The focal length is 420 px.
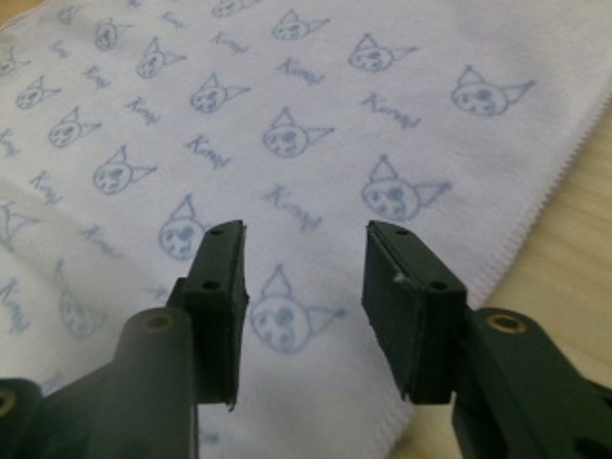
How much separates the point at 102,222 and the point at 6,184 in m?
0.070

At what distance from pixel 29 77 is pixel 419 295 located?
0.282m

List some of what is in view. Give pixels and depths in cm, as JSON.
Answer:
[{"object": "cloth", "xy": [153, 125], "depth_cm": 20.3}]

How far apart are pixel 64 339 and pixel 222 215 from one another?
0.240ft

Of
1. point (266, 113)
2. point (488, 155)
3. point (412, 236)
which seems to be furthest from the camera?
point (266, 113)

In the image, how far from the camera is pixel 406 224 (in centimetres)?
14.3

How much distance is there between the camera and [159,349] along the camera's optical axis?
0.202ft

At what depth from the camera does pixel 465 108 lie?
0.170 metres

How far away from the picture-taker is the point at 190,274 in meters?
0.078

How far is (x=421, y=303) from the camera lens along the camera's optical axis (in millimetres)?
74

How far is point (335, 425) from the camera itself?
0.097m

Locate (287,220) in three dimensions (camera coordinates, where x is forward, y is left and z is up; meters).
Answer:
(0.156, 0.007, 0.003)

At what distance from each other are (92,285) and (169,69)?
13.1cm

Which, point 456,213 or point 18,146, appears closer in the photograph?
point 456,213

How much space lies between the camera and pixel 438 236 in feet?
0.443

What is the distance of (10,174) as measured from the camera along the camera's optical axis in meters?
0.203

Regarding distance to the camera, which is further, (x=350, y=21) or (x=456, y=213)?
(x=350, y=21)

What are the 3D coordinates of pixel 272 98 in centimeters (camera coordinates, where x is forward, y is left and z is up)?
(19.6, 1.6, 6.2)
